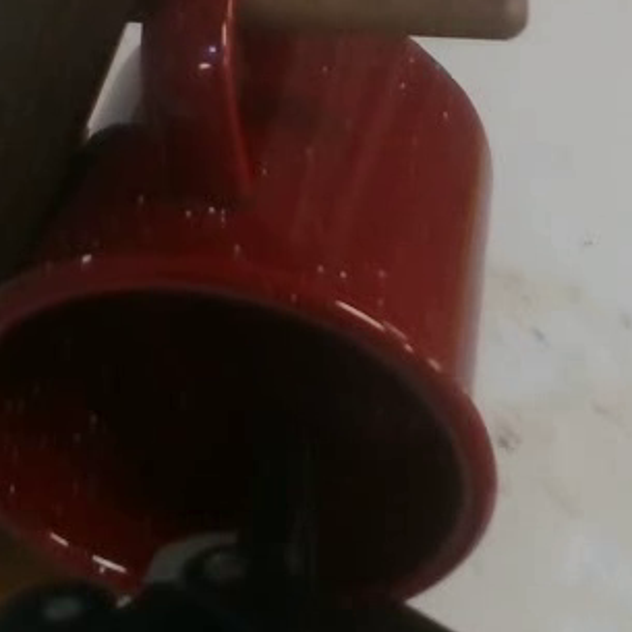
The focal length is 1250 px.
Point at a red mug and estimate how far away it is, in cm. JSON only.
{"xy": [257, 264], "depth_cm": 19.5}
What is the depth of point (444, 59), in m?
0.45
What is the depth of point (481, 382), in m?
0.37
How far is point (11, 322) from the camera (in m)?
0.20
